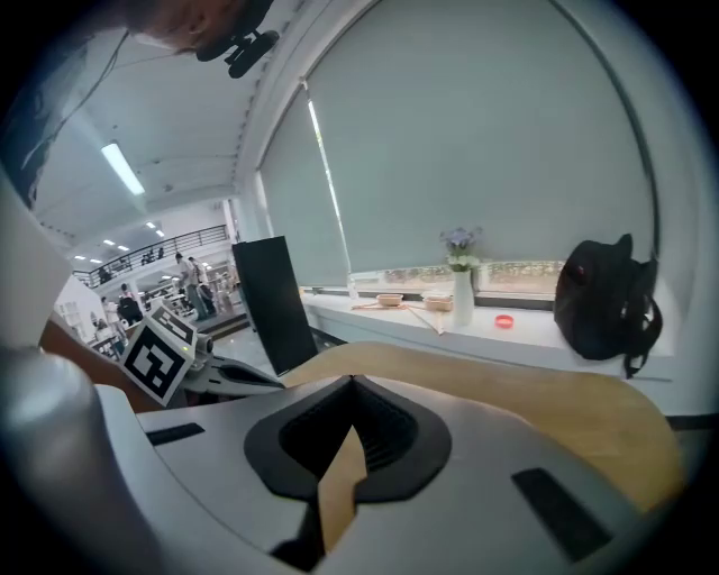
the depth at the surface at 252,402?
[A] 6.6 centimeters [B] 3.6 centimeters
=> A
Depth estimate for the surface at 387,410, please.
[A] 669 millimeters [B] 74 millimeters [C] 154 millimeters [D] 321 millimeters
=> B
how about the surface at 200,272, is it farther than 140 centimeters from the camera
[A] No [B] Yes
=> B
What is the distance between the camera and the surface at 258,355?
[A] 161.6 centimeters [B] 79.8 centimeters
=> A
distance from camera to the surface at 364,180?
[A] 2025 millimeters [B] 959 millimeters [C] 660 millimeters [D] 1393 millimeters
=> B
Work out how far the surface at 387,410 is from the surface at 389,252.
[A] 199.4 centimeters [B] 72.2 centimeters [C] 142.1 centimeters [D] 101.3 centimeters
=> D
